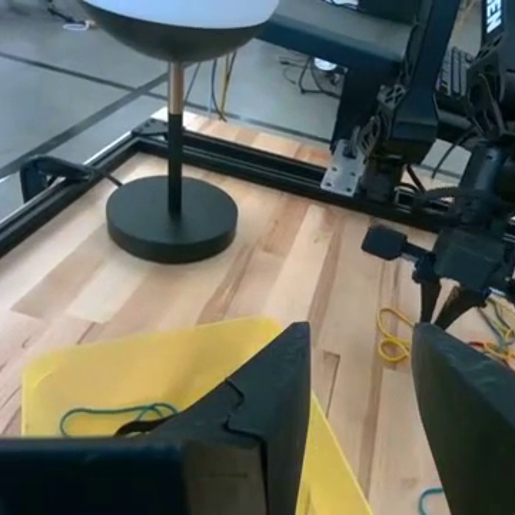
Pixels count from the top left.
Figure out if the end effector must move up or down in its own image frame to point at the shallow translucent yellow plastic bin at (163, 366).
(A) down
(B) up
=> (A)
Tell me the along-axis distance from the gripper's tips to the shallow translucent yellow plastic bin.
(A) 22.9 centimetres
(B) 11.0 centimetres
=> (A)
